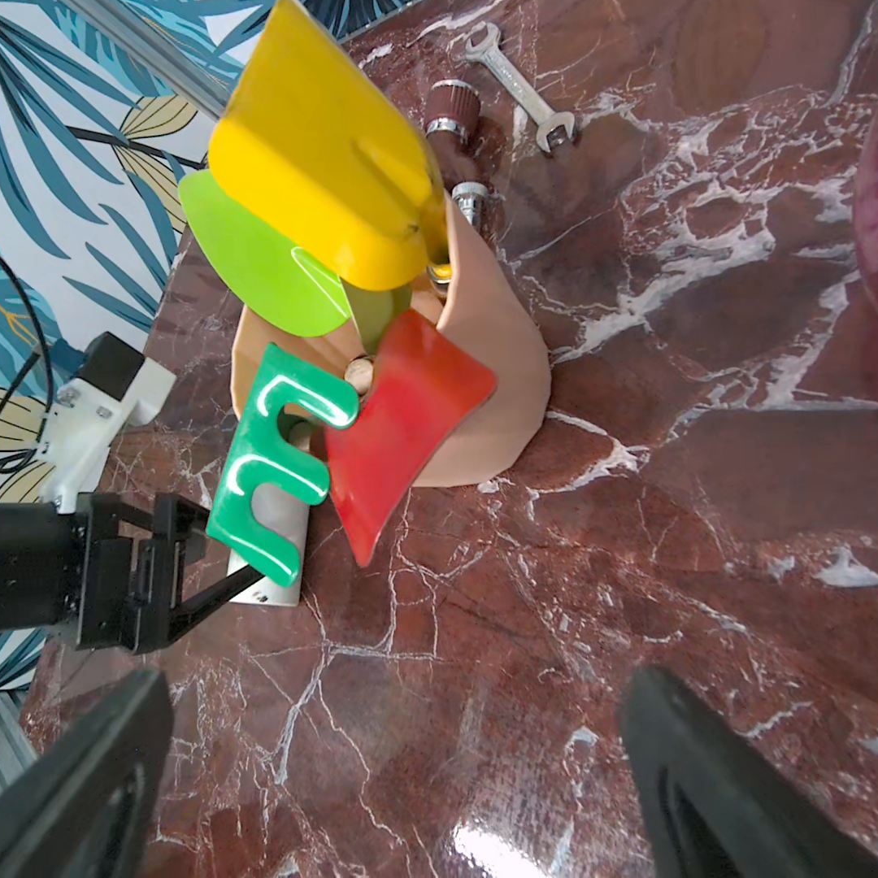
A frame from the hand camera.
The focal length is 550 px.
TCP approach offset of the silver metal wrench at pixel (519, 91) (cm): 36.0
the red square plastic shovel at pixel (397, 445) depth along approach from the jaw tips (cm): 8.0
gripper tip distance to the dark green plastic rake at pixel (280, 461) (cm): 11.2
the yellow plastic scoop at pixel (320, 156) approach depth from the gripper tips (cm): 11.9
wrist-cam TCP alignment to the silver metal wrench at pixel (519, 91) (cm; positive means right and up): (+8.3, +8.6)
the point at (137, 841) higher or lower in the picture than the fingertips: lower
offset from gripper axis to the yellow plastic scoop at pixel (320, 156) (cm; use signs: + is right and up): (-2.5, +7.0)
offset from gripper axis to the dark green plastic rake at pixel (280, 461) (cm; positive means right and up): (-4.2, -2.3)
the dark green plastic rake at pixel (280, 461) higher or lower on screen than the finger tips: higher
